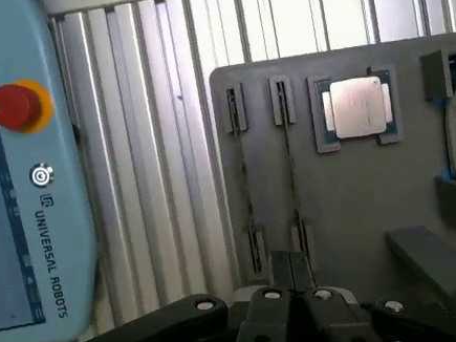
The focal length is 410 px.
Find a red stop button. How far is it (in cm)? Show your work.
Pixel: (16, 107)
Edges: (14, 84), (14, 129)
Apparent size = 129 − 84 = 45 px
Real size ≈ 2.9 cm
Depth = focal length × real size ÷ apparent size = 410 × 2.9 ÷ 45 = 26.4 cm
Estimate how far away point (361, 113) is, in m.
0.30
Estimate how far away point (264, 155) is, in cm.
31.9
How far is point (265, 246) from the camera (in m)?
0.32
